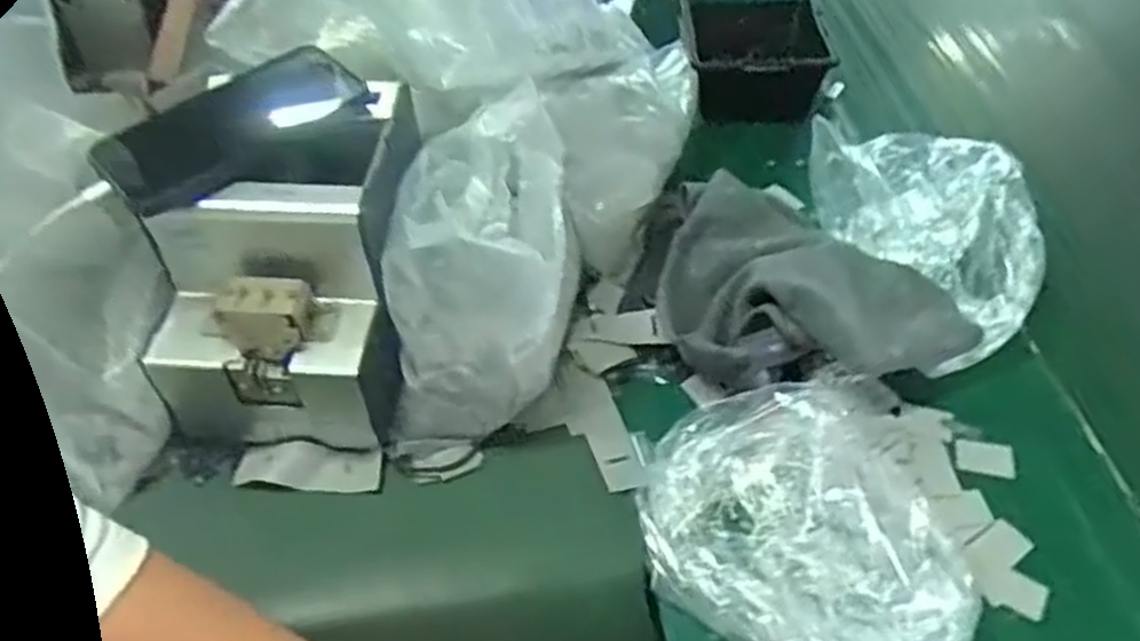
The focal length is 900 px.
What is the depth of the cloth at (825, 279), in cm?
59.4
